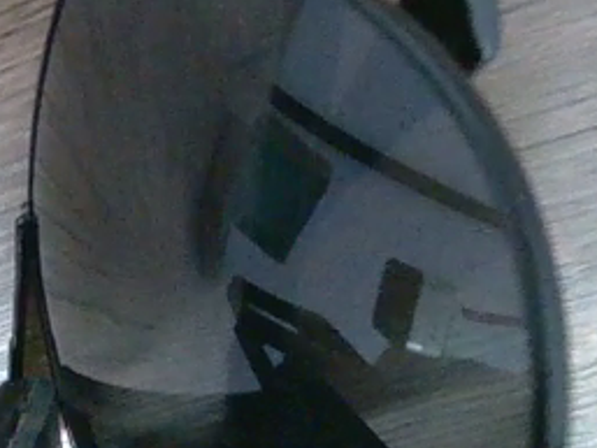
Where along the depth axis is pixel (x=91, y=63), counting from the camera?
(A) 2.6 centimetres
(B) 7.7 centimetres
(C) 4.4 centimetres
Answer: B
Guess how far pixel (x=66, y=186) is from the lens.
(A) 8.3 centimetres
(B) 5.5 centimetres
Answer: A
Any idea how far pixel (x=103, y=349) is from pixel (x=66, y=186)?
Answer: 1.7 centimetres.
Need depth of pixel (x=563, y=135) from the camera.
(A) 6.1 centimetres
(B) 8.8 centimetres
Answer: B
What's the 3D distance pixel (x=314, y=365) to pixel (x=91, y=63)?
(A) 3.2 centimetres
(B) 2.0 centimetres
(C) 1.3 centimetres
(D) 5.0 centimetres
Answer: A
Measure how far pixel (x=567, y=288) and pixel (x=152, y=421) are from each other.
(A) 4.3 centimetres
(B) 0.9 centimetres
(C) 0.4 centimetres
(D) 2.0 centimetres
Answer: A
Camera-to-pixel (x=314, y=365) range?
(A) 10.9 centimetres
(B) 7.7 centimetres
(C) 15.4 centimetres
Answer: B
